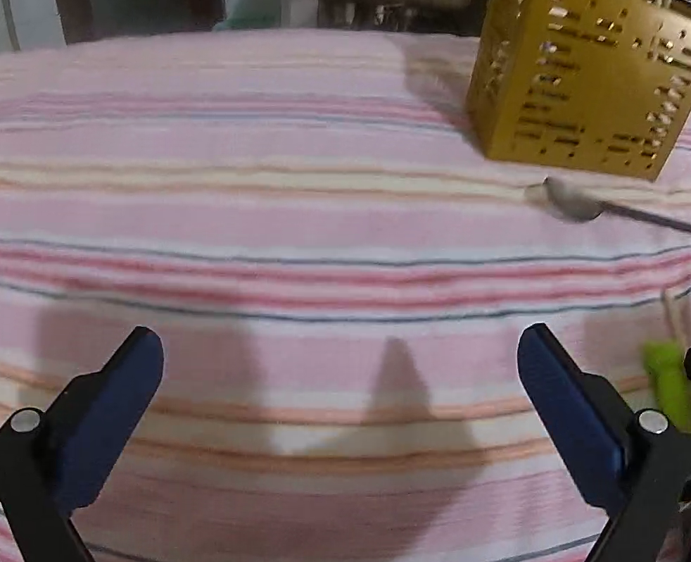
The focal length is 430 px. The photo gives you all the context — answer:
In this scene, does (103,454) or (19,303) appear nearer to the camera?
(103,454)

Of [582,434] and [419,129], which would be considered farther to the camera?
[419,129]

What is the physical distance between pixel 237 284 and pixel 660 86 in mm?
286

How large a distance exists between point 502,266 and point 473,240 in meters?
0.021

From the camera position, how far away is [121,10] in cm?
120.4

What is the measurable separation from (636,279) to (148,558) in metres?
0.264

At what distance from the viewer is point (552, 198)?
23.1cm

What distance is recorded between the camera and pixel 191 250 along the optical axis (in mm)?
201

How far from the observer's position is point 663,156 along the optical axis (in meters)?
0.252

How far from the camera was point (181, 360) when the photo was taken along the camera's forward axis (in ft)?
0.553

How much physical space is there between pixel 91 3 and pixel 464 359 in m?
1.719

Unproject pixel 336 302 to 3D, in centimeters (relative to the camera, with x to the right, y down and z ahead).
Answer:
(-0.4, 0.9, 19.2)

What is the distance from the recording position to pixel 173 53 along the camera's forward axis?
320 millimetres

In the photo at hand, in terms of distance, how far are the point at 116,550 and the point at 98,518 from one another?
14 millimetres

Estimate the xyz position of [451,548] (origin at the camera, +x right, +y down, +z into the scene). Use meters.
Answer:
(0.037, 0.098, 0.132)

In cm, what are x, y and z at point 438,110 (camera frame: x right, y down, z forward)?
(6.7, -12.0, 28.9)

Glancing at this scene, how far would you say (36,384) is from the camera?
5.88 inches

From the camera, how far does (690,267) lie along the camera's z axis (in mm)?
211

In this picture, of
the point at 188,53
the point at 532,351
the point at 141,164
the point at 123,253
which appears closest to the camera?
the point at 532,351

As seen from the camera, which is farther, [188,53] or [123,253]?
[188,53]

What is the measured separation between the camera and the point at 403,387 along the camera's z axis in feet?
0.561

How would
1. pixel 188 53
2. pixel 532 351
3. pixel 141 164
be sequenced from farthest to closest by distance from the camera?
pixel 188 53 > pixel 141 164 > pixel 532 351

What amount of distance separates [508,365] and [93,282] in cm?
19.2
